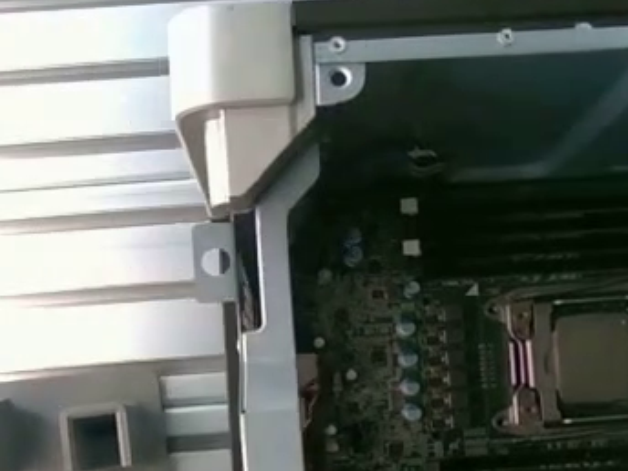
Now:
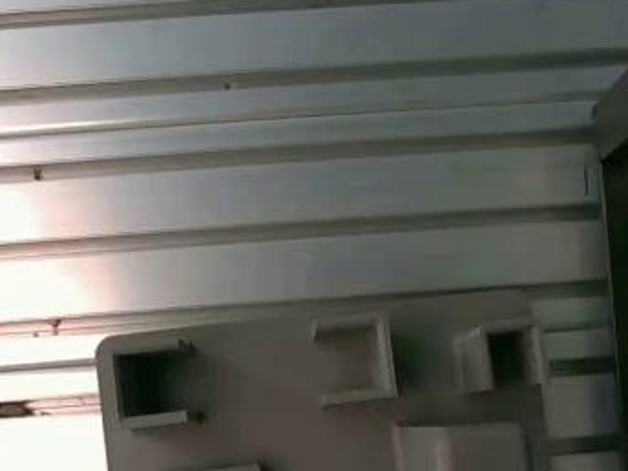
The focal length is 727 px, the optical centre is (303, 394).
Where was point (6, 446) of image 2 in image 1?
out of view
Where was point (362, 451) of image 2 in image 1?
out of view
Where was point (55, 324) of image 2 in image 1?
out of view
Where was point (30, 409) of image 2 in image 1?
out of view
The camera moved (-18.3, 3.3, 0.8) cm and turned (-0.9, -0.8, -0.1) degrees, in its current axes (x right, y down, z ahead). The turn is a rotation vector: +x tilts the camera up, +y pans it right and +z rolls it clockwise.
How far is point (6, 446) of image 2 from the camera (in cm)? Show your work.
Match in image 1: out of view, so can't triangulate
Depth by eye ≈ 36.1 cm
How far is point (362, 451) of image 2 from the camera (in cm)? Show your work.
Match in image 1: out of view, so can't triangulate
Depth by eye ≈ 35.6 cm
